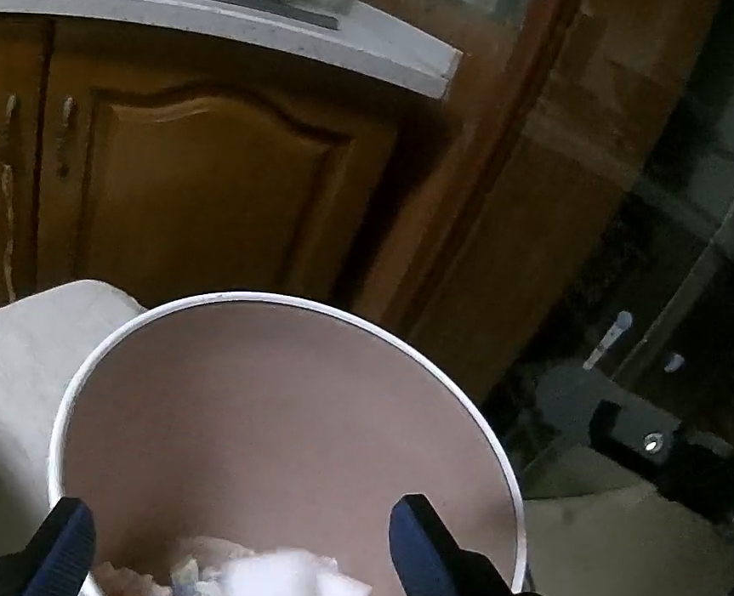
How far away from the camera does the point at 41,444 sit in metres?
0.38

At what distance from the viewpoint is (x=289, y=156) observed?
0.67m

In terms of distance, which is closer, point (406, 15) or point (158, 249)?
point (158, 249)

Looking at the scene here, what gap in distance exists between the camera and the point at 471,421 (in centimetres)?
26.2

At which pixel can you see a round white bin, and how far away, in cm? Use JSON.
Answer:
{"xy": [497, 455], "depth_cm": 24.8}

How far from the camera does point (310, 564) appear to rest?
0.32 m

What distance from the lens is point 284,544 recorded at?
34.4 centimetres

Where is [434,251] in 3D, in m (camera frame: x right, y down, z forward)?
(0.090, -0.062, 0.694)

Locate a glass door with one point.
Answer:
(730, 192)

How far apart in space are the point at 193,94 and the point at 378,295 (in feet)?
1.31

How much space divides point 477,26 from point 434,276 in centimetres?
36.3

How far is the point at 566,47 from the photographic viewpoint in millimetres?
531

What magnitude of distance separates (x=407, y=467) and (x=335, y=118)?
49.3 centimetres

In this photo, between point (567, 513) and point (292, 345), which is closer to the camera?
point (292, 345)

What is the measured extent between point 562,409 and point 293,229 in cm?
63.6

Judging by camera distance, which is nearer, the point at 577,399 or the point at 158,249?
the point at 577,399

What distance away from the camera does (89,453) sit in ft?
0.62

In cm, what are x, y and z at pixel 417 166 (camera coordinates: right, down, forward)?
(7.9, -19.2, 75.4)

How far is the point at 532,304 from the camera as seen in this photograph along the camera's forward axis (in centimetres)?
78.0
